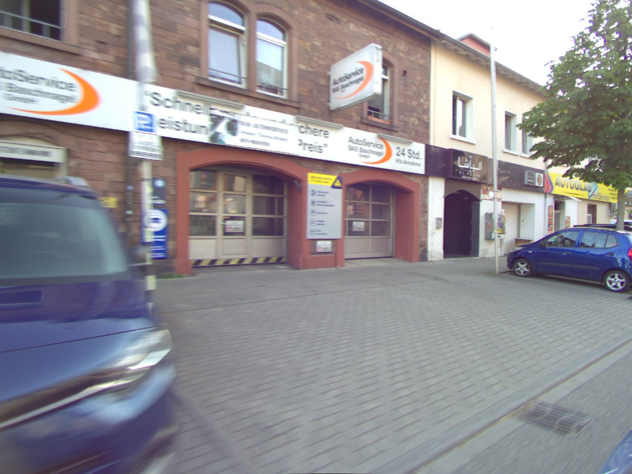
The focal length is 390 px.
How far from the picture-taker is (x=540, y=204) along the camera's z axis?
723 inches

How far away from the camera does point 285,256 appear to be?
38.2 feet

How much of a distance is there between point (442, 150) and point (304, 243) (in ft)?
21.4

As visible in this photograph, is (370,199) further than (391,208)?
Yes

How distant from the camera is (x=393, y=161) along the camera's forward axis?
1237 cm

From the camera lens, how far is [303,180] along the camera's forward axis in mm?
10701

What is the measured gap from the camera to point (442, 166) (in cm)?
1382

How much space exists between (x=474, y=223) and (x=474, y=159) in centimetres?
262

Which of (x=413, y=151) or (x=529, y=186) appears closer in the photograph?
(x=413, y=151)

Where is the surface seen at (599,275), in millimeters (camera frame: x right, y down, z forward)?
(7323, 966, 9874)

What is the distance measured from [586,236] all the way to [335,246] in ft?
22.4

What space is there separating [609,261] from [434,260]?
515cm

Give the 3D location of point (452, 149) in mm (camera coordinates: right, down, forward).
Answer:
(4940, -3053, 13975)

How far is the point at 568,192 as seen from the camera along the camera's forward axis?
19.6m

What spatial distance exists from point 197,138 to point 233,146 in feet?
3.04

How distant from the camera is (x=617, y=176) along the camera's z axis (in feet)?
37.6

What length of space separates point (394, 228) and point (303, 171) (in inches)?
195

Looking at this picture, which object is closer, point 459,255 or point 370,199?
point 459,255

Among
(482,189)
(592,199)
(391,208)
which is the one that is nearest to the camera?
(391,208)

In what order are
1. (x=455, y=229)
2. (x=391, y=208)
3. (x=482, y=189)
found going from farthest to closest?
(x=455, y=229), (x=482, y=189), (x=391, y=208)

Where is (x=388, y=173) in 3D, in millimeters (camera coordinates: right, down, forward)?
(2317, -1950, 12478)

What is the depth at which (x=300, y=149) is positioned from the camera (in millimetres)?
10385

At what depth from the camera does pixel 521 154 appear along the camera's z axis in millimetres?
17284
